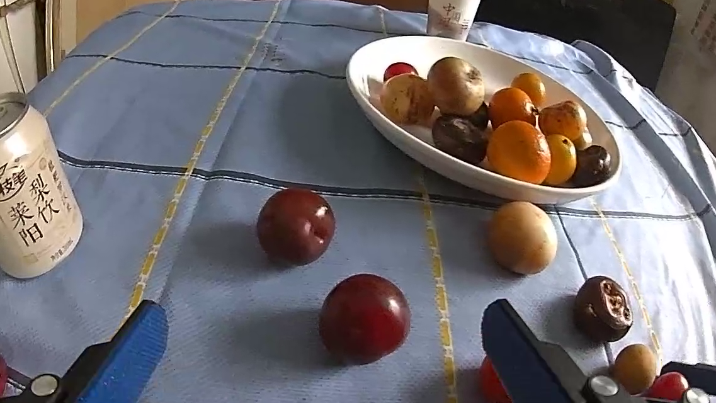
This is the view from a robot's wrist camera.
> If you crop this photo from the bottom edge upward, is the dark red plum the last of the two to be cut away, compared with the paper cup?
No
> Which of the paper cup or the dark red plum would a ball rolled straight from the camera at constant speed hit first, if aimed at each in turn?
The dark red plum
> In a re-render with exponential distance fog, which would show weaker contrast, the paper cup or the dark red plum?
The paper cup
